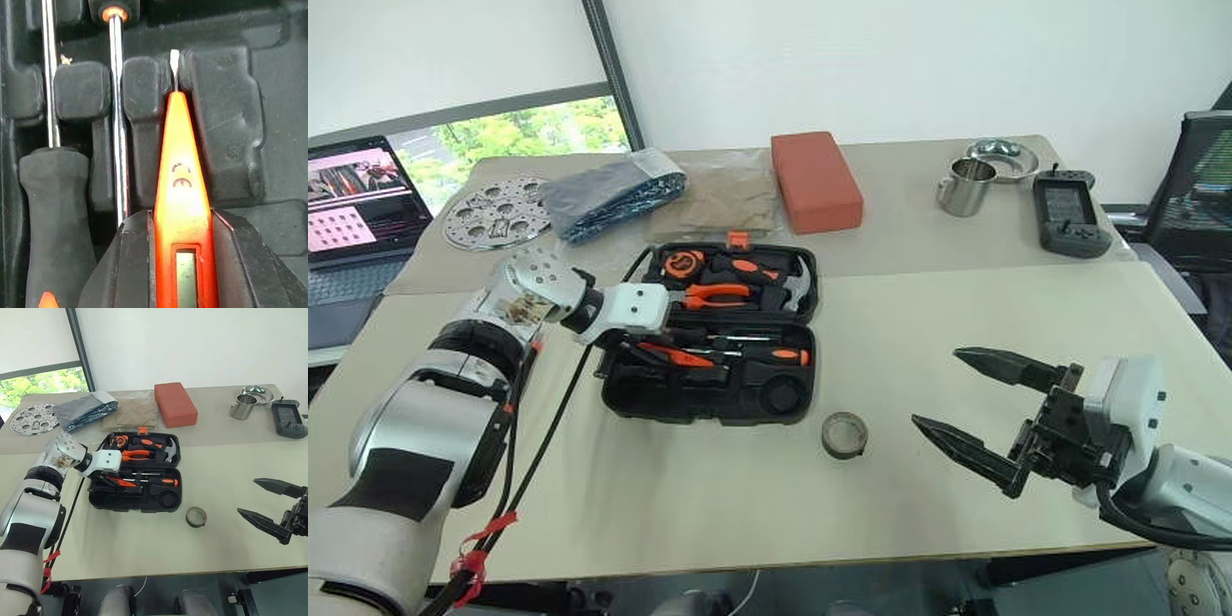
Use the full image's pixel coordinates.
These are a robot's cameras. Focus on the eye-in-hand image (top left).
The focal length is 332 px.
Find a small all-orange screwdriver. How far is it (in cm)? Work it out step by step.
Location: (180, 254)
Edges: (155, 224), (211, 224)
Size in pixels = 211 - 155 = 56 px
Real size: about 1.5 cm
Depth = focal length * real size / size in pixels = 332 * 1.5 / 56 = 8.9 cm
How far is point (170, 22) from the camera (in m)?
0.12
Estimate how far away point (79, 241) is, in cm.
9.7
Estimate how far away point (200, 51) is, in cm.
10.1
